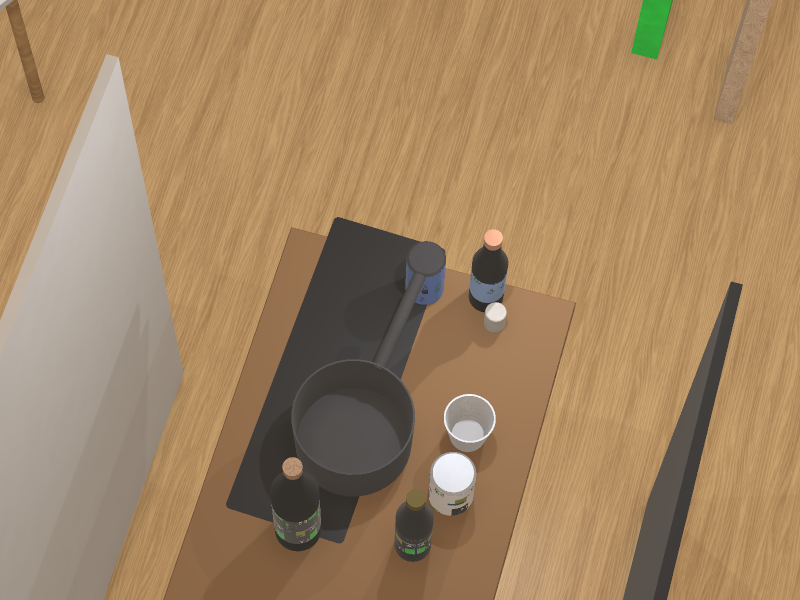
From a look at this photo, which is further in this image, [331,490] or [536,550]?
[536,550]

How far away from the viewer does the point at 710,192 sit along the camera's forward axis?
4703 millimetres

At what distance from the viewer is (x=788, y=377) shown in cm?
452.3

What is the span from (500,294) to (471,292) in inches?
1.98

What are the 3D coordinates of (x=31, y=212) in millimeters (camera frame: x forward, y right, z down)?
(4657, -815, -193)

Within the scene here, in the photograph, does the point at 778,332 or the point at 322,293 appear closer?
the point at 322,293

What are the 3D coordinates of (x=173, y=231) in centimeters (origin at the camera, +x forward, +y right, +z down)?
(464.3, -49.9, -15.1)

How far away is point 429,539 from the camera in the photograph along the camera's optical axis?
132.12 inches

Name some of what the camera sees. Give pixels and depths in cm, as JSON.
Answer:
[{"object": "bottle", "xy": [488, 272], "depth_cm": 346.9}]

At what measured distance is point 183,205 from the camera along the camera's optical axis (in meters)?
4.670

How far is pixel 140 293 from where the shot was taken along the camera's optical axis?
389.7cm

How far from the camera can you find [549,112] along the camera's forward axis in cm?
478.1

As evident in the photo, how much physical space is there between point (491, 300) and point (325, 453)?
38.3 centimetres

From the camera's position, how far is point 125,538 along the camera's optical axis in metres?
4.352

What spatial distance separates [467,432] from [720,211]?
138.4 cm

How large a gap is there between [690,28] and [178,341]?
1398 mm

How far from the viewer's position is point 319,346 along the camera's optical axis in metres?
3.573

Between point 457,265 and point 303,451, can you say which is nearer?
point 303,451
